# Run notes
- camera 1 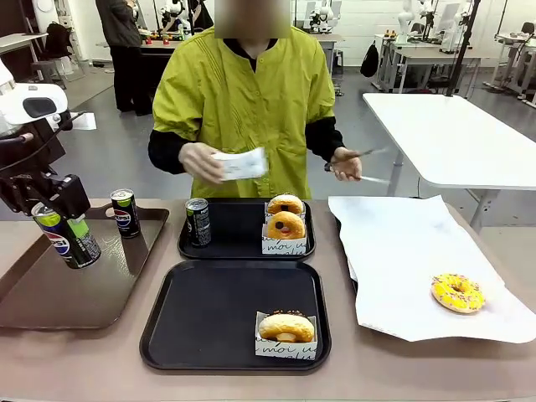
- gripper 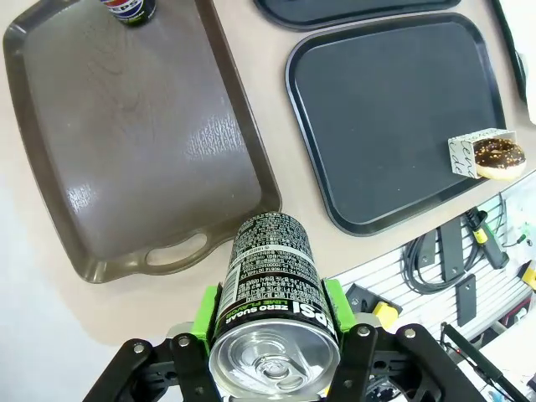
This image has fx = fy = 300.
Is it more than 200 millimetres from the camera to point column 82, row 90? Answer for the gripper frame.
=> yes
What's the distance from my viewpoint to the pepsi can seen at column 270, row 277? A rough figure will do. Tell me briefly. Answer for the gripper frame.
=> Looks like 117 millimetres.
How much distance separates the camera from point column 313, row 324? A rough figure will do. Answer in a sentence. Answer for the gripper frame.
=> That's 95 millimetres.
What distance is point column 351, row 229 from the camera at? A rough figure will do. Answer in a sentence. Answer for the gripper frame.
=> It's 390 millimetres away.
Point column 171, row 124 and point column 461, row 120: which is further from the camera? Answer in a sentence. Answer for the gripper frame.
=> That would be point column 461, row 120.
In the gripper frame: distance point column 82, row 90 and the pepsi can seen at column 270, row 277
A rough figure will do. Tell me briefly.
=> Roughly 344 millimetres in a straight line.
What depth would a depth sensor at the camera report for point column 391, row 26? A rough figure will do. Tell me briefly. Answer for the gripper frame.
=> 327 millimetres from the camera.
